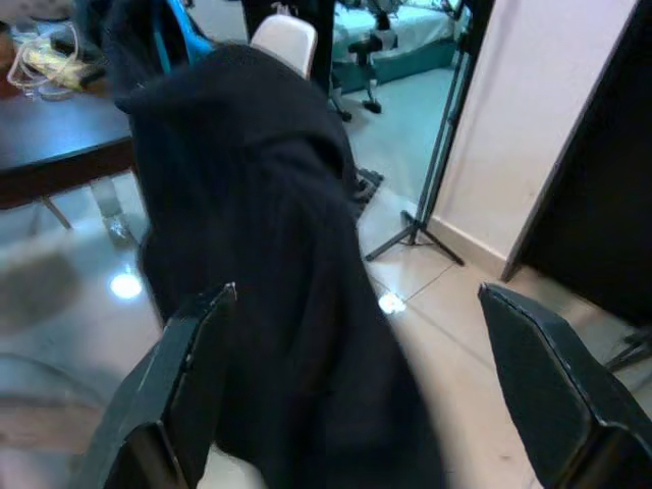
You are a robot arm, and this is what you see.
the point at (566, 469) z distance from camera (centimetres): 7.3
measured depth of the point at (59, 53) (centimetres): 89.6
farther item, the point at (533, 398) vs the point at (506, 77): point at (506, 77)
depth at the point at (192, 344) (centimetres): 8.0
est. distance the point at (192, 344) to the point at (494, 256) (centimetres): 130.1
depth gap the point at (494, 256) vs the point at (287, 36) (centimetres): 21.2
